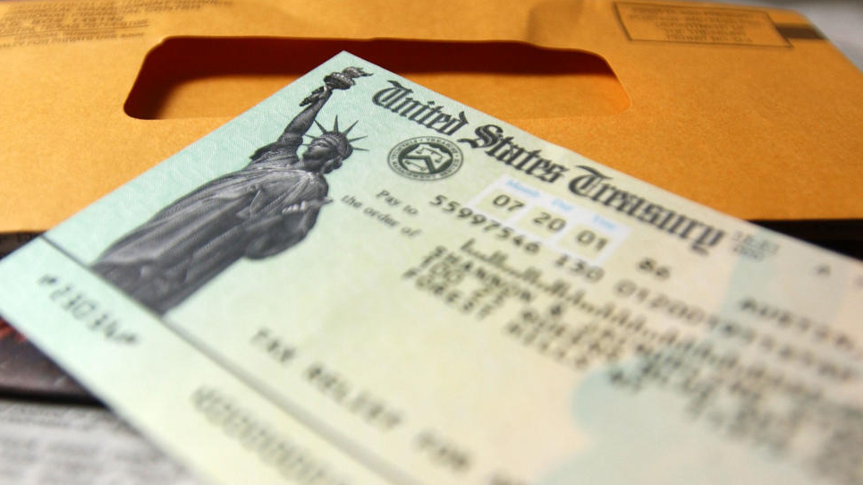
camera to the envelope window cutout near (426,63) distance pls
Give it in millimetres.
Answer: Around 182 mm
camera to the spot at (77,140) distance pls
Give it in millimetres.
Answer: Around 145 mm
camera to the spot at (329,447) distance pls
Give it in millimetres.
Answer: Around 104 mm
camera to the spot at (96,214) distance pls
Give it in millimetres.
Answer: Around 128 mm
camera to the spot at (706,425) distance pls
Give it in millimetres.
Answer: Around 103 mm
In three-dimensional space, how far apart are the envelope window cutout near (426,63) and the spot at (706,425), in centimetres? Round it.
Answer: Around 11 cm
